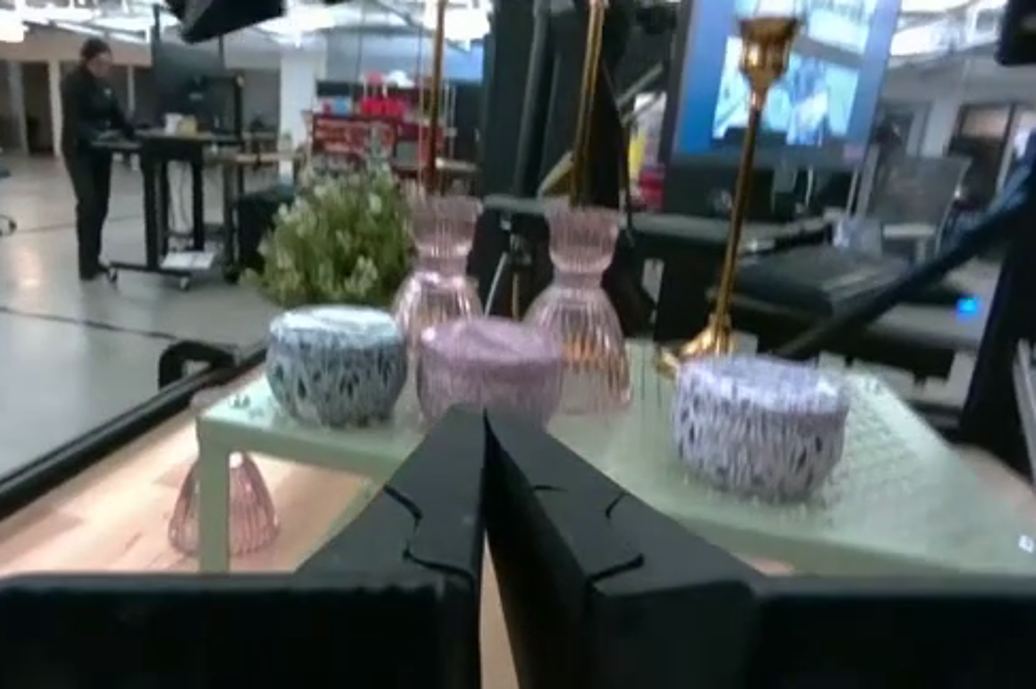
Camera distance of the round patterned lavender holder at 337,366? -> About 314 mm
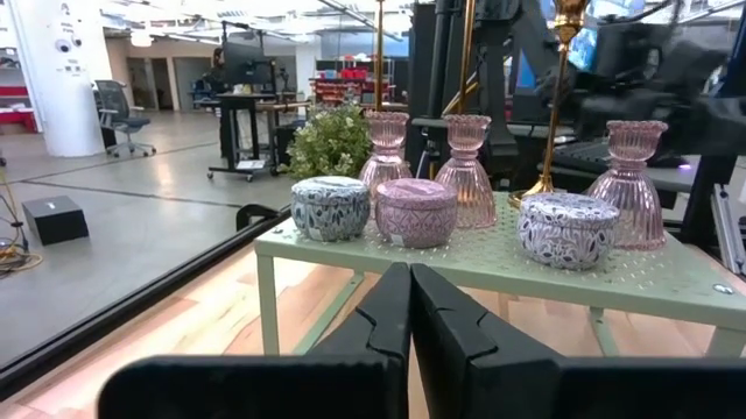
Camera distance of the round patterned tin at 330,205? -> About 306 mm
